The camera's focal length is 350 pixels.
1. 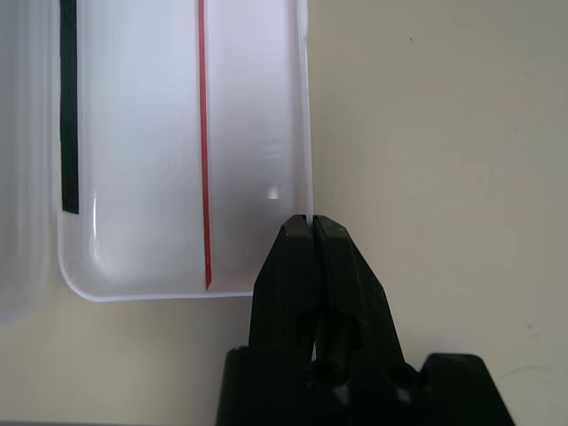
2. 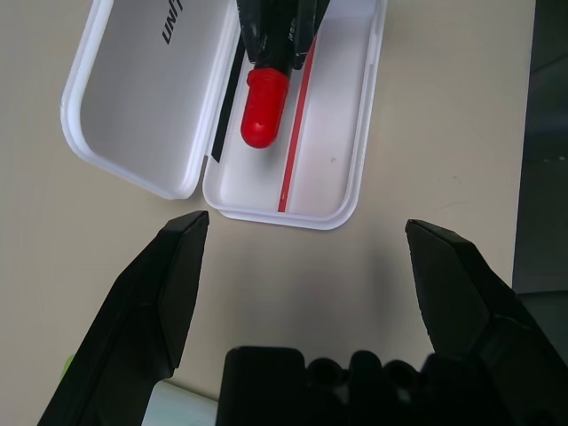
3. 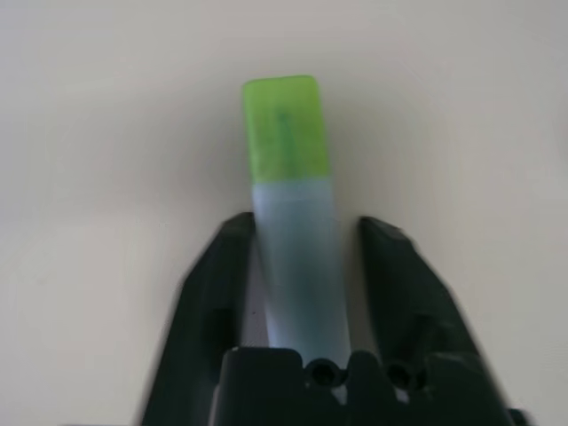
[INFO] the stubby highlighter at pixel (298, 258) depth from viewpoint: 104 millimetres
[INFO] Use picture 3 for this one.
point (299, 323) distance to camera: 102 millimetres
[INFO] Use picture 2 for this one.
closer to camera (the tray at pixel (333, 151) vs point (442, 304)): point (442, 304)
